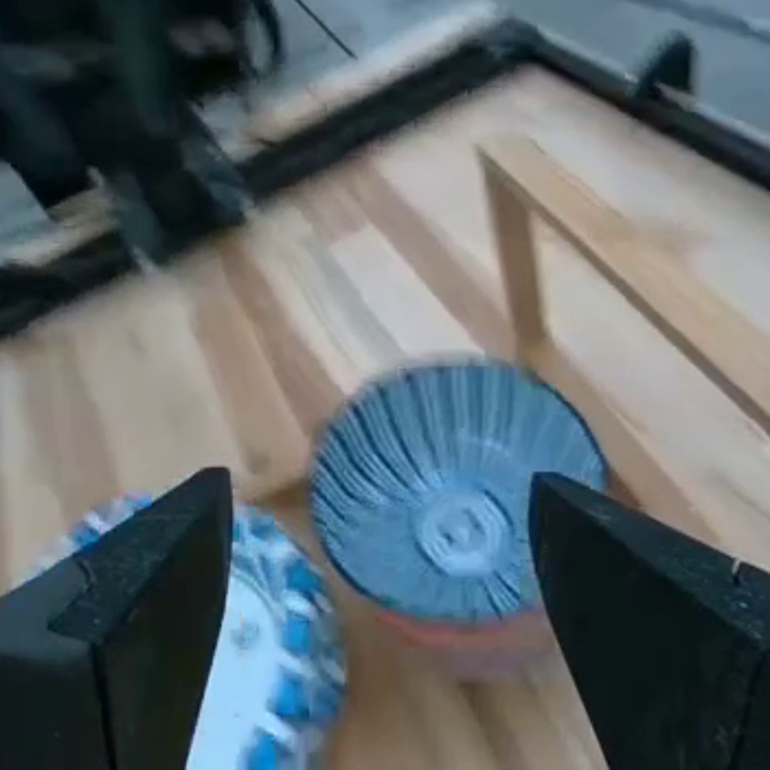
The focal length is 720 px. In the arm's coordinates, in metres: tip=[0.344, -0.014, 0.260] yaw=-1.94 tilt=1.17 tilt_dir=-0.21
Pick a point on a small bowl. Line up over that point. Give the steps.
Small bowl: at (459, 507)
Where the gripper would land: below the picture
Offset right in the picture: about -0.016 m
Offset up in the picture: about 0.135 m
Picture right, in the arm's axes = (cos(yaw), sin(yaw)) = (cos(-1.94), sin(-1.94)) = (-0.361, -0.933)
Picture up, in the arm's axes = (-sin(yaw), cos(yaw)) = (0.933, -0.361)
Move = offset right * picture right + offset up * picture up = -0.016 * (-0.361, -0.933) + 0.135 * (0.933, -0.361) = (0.132, -0.034) m
Goal = tip + move = (0.344, -0.014) + (0.132, -0.034) = (0.476, -0.048) m
Distance to move = sqrt(0.132^2 + (-0.034)^2) = 0.136 m
Lined up before the move (within 0.02 m)? 0.136 >= 0.02, so no
